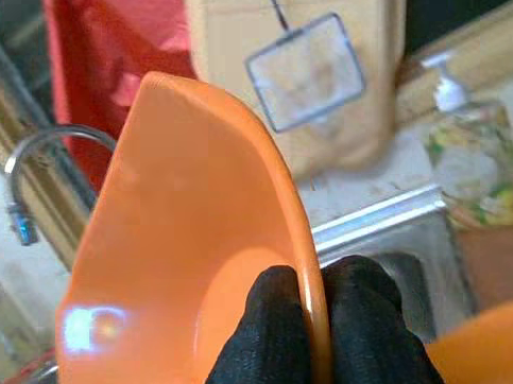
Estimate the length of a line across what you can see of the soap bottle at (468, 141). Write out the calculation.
Real size ≈ 18.0 cm
Edge pixels: (443, 53), (494, 226)
Size in the image = √((494 − 443)² + (226 − 53)²) = 180 px
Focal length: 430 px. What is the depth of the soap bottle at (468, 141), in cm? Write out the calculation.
Distance = focal length × real size / size in the image = 430 × 18.0 / 180 = 43.0 cm
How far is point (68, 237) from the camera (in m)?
0.811
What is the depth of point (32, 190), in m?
0.783
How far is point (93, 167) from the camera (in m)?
0.696
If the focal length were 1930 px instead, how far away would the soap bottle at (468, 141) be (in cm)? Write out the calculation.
Distance = focal length × real size / size in the image = 1930 × 18.0 / 180 = 193.0 cm
